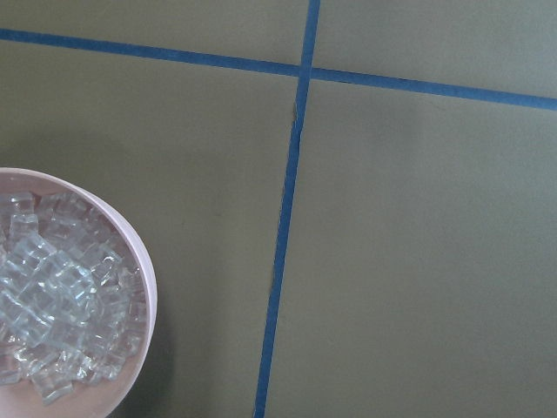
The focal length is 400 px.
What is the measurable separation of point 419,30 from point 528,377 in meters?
0.337

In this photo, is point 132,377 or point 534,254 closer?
point 132,377

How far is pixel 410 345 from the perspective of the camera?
1.234ft

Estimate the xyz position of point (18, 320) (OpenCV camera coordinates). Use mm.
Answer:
(-203, 87, 311)

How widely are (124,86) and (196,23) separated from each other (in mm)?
87

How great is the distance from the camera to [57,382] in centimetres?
31.7

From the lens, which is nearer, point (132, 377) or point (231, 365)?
point (132, 377)

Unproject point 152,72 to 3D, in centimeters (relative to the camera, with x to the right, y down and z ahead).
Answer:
(-11.6, -12.3, 36.7)

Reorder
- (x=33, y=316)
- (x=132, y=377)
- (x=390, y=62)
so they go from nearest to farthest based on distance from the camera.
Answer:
(x=132, y=377) → (x=33, y=316) → (x=390, y=62)

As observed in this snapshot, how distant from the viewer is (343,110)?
0.367 meters

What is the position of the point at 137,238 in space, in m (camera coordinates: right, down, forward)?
(-0.115, 0.025, 0.325)

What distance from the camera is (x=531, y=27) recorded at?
36.1 cm

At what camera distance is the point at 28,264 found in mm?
313

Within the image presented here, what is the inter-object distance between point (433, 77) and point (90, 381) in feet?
1.280

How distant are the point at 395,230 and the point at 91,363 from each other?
11.08 inches

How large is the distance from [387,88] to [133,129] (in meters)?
0.235

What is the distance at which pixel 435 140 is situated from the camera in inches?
14.45

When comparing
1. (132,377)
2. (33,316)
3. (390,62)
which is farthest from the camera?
(390,62)

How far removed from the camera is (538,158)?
0.367 m

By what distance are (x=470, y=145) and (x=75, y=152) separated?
0.363 m

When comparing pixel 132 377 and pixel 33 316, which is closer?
pixel 132 377

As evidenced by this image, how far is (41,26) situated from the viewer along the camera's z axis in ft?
1.205

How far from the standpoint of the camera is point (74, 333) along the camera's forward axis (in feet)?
1.044
